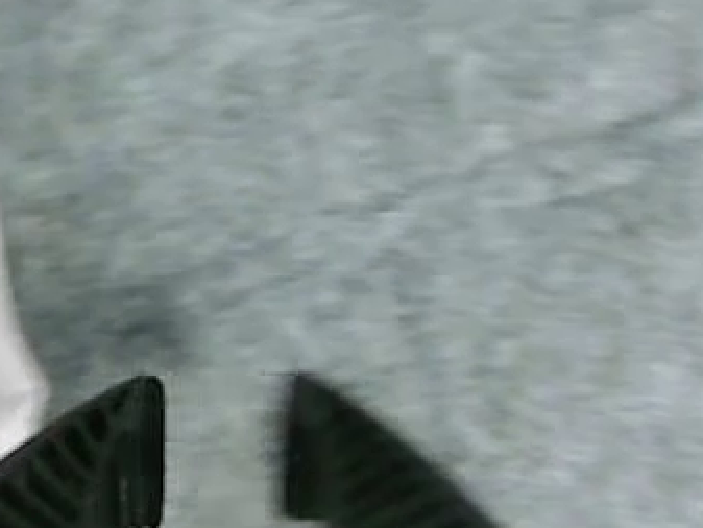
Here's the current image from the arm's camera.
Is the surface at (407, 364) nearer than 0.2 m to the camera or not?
yes
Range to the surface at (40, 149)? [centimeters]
The camera is 15.2 cm from the surface at (40, 149).
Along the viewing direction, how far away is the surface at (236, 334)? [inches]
Depth: 6.1 in.
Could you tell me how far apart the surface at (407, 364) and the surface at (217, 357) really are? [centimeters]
About 3.2 cm.
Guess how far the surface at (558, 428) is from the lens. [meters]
It's roughly 0.159 m from the lens.
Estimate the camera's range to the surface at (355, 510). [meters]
0.103 m, roughly.
